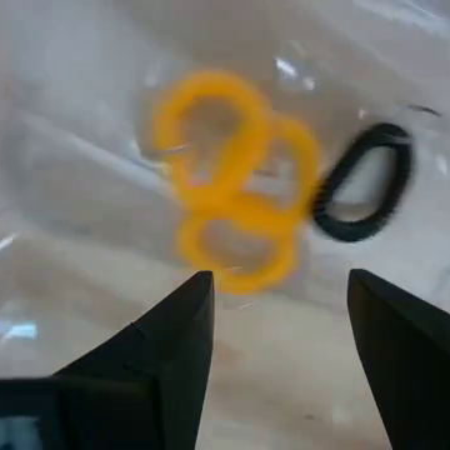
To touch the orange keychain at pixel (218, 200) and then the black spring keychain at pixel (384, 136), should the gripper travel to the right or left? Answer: right
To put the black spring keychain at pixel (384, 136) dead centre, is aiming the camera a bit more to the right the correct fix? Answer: yes
